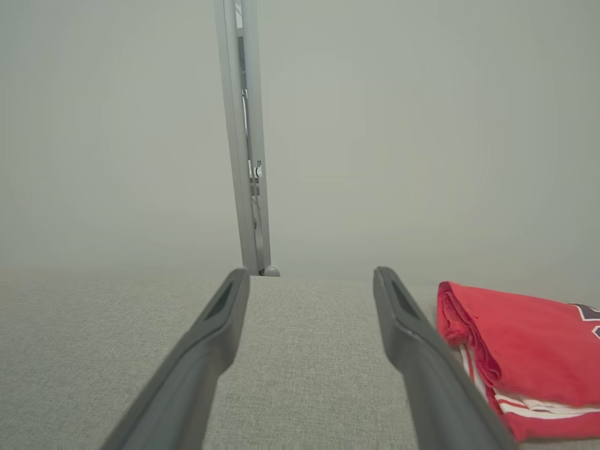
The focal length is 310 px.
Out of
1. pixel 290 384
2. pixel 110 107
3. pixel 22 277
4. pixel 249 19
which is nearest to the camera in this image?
pixel 290 384

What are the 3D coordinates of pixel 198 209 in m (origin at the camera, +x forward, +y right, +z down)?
(0.745, -0.243, -0.036)

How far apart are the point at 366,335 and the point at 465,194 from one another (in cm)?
45.4

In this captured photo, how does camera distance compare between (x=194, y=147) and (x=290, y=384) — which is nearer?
(x=290, y=384)

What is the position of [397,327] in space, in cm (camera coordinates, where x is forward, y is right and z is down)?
(8.1, 2.6, 2.7)

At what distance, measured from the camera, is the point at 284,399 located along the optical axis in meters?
0.252

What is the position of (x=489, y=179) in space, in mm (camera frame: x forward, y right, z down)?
(624, 391, -94)

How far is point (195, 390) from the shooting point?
6.5 cm

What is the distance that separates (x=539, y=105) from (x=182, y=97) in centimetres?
71.5

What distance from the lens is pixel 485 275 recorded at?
2.272ft

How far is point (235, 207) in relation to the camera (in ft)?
2.400

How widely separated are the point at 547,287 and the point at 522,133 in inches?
14.06

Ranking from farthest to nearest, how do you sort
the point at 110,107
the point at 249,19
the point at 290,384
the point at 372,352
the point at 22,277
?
the point at 110,107 → the point at 249,19 → the point at 22,277 → the point at 372,352 → the point at 290,384

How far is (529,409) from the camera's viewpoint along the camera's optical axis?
22.7 cm

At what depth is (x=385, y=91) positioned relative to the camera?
1.978 feet

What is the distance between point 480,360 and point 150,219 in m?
0.744

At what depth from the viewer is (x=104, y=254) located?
0.829m

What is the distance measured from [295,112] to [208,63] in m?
0.202

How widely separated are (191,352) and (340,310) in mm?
327

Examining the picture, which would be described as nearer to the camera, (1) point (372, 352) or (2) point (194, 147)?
(1) point (372, 352)

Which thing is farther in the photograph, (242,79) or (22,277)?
(242,79)

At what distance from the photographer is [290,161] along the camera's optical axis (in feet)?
2.233

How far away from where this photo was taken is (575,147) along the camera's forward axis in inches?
22.72
